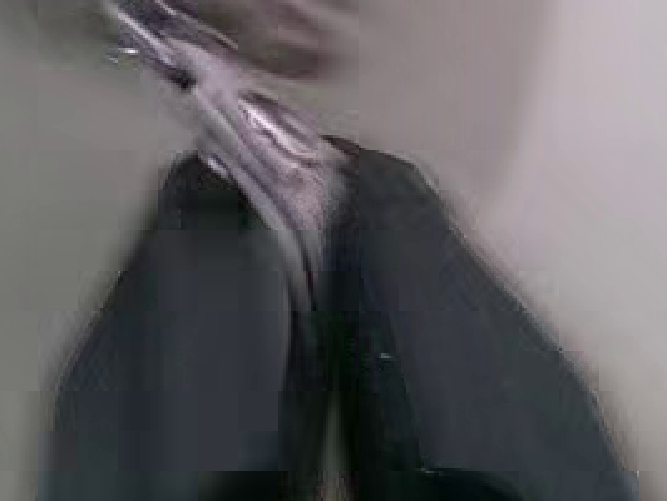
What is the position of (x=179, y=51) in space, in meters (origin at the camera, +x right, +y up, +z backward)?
(-0.013, 0.017, -0.081)

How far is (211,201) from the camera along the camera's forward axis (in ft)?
0.248

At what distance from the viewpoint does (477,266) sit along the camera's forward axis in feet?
0.243

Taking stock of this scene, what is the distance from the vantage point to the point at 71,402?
64 millimetres

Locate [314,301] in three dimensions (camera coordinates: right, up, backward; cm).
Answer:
(-0.2, -0.4, -7.8)

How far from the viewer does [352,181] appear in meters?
0.078

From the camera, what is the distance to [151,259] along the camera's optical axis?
0.232ft

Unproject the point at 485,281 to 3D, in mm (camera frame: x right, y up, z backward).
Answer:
(10, -2, -73)

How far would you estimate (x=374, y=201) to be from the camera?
7.6 centimetres

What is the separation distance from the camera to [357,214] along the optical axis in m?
0.075

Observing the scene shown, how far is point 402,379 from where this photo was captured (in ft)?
0.220

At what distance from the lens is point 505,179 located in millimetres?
106
